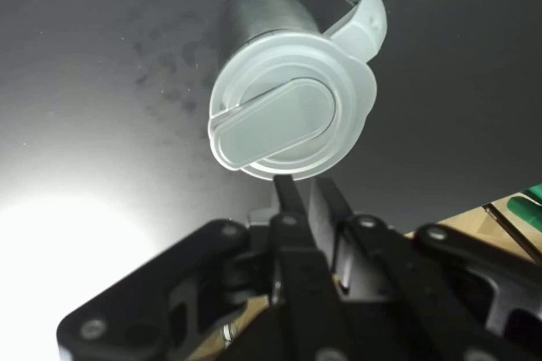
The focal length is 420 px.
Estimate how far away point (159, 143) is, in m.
0.51
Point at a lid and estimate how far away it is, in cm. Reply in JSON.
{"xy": [293, 96], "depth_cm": 22.4}
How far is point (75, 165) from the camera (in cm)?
52.3
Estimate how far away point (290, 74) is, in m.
0.22
